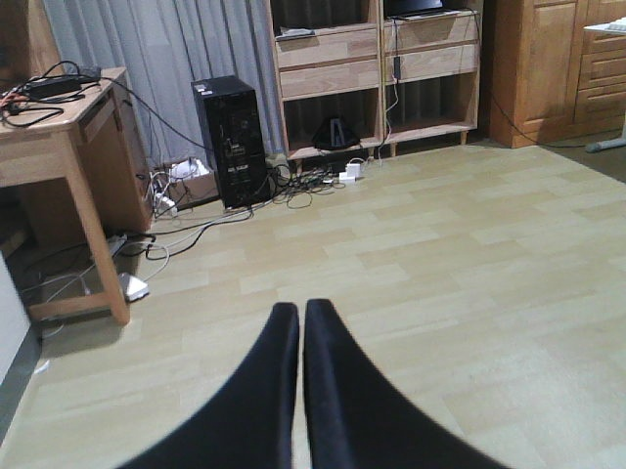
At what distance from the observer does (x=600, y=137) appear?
2.855 metres

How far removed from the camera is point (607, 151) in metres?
2.627

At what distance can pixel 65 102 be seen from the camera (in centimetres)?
166.9

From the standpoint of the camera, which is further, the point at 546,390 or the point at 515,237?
the point at 515,237

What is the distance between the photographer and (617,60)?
2759mm

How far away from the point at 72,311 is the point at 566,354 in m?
1.527

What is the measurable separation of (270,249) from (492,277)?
882mm

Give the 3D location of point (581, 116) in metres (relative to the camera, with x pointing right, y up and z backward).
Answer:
(1.638, 0.570, -2.855)

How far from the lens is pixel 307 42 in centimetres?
254.3

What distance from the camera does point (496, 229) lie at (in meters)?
2.005

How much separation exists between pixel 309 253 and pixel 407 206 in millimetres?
591

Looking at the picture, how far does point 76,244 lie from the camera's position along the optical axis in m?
2.313

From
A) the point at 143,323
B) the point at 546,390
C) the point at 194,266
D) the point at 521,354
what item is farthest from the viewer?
the point at 194,266

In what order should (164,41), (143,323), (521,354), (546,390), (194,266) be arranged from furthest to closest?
(164,41), (194,266), (143,323), (521,354), (546,390)

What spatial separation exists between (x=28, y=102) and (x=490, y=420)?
1.697 metres

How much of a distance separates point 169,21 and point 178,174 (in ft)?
2.977

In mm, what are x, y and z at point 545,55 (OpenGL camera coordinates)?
(1320, 861, -2641)

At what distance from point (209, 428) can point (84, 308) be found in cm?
178.7

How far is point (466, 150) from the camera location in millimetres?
2886

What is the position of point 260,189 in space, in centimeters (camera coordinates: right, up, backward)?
(-21.0, 12.9, -249.9)

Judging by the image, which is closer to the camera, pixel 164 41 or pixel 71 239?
pixel 71 239

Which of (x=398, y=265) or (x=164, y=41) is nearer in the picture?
(x=398, y=265)

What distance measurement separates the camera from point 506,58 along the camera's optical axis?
2720mm
